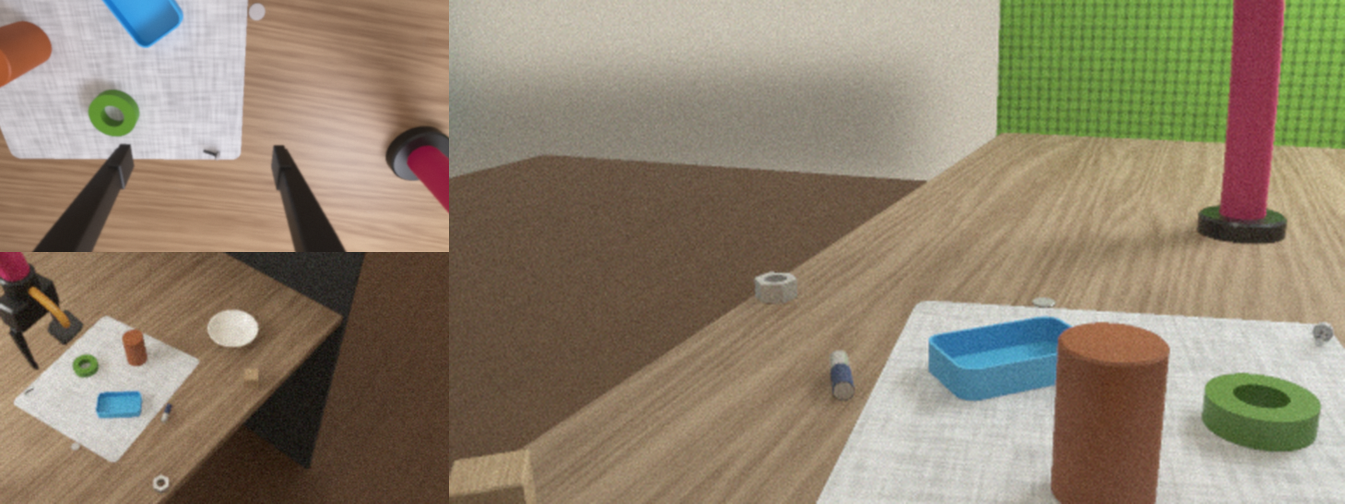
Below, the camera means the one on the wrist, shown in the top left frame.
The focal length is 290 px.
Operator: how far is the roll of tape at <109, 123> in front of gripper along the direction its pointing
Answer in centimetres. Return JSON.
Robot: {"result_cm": 23.6}
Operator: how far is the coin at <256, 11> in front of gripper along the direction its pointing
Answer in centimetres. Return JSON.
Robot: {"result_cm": 24.8}
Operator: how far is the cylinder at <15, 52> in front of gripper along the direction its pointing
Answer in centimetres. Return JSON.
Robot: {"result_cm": 17.8}
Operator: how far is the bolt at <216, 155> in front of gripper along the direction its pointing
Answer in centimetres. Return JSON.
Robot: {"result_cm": 24.0}
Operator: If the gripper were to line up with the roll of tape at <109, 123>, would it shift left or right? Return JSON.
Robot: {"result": "left"}
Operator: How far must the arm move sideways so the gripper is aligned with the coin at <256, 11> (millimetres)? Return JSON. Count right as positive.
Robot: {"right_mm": 51}
